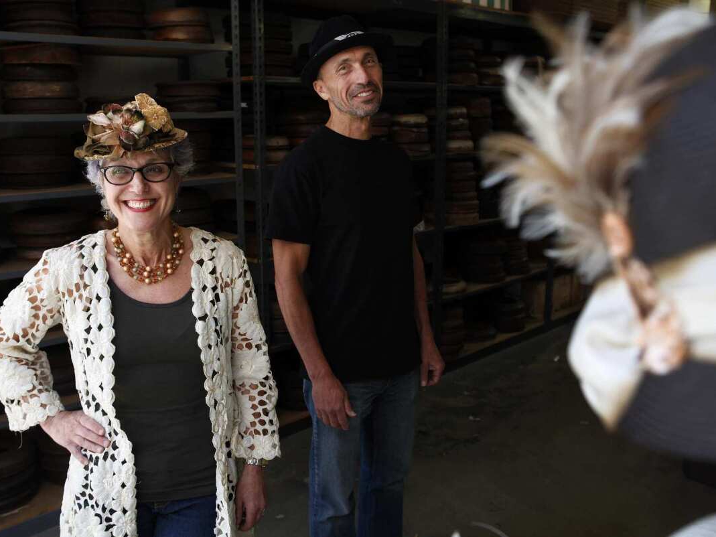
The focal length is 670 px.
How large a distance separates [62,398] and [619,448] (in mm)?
2977

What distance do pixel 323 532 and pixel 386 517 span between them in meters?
0.30

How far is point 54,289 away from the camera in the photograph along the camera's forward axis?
65.5 inches

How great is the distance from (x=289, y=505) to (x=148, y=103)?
2.23 meters

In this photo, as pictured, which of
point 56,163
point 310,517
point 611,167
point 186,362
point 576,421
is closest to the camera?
point 611,167

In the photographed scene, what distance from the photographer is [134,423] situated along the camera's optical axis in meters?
1.69

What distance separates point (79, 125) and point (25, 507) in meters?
1.85

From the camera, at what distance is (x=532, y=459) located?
368cm

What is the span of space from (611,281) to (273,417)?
58.4 inches

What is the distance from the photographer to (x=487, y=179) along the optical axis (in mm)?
580

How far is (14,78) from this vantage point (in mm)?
2892

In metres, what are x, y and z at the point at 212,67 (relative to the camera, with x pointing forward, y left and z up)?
(4.04, 0.87, 1.21)

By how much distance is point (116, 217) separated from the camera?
178cm

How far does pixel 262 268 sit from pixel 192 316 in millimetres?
1919

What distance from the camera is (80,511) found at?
5.44ft

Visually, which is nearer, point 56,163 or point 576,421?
point 56,163

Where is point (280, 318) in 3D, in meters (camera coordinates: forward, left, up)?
(3.84, 0.44, -0.29)

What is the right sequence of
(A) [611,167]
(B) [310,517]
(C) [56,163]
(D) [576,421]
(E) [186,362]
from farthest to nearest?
1. (D) [576,421]
2. (C) [56,163]
3. (B) [310,517]
4. (E) [186,362]
5. (A) [611,167]

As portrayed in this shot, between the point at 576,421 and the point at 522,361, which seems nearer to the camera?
the point at 576,421

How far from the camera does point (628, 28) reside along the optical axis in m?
0.52

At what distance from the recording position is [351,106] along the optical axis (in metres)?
2.24

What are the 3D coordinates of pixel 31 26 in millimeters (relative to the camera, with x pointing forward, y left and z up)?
(2838, 1372, 1019)

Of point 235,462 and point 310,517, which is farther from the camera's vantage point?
point 310,517
